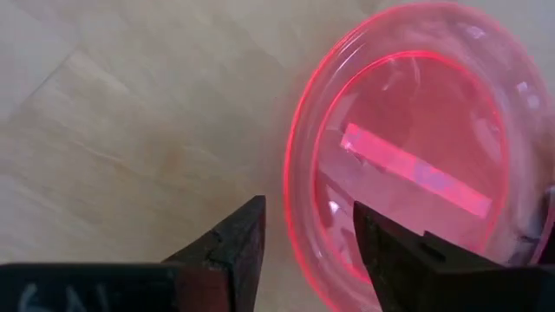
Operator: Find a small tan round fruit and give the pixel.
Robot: Not in view
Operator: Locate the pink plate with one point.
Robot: (408,165)
